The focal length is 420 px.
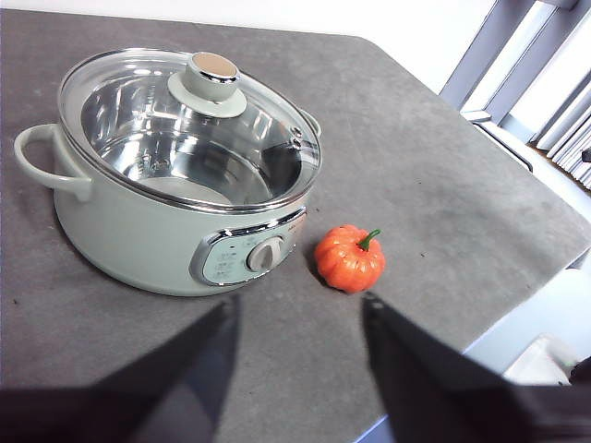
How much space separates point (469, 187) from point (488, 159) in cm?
16.9

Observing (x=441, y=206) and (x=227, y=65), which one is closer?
(x=227, y=65)

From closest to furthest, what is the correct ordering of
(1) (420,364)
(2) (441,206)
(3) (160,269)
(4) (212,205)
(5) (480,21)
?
(1) (420,364), (4) (212,205), (3) (160,269), (2) (441,206), (5) (480,21)

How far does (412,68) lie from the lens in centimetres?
150.9

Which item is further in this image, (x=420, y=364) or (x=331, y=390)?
(x=331, y=390)

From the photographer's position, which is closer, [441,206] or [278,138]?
[278,138]

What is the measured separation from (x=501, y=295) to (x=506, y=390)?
0.602 metres

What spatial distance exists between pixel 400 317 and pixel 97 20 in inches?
32.20

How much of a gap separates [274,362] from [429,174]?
19.74 inches

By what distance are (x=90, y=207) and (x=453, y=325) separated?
1.403 feet

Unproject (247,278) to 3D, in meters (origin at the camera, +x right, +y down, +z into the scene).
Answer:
(-0.051, 0.052, 0.388)

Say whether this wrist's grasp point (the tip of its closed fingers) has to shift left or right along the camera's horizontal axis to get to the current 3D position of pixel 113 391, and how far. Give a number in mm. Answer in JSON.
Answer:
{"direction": "left", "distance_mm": 29}

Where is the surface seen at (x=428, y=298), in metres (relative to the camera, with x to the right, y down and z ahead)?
(0.164, 0.099, 0.542)

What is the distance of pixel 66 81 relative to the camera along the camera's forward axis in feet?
1.194

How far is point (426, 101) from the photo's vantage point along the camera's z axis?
102.1 cm

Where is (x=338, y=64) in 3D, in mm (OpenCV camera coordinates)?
(85, -372, 988)

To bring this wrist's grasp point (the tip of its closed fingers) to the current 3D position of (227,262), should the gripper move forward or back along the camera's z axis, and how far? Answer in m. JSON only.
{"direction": "forward", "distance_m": 0.224}

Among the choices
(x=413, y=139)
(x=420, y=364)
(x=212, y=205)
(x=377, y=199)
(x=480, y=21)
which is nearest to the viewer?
(x=420, y=364)

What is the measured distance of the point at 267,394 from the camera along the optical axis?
378mm

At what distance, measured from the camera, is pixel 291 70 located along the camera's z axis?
34.33 inches

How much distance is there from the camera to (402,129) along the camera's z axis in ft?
2.820

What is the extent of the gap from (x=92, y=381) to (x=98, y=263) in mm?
101

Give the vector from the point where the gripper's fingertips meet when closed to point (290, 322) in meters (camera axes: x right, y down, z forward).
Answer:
(-0.012, 0.079, 0.308)

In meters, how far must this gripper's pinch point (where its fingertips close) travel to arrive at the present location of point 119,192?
0.235

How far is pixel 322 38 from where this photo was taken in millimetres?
1077

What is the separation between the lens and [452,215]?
70.4 centimetres

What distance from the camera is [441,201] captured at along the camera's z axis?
71.9 centimetres
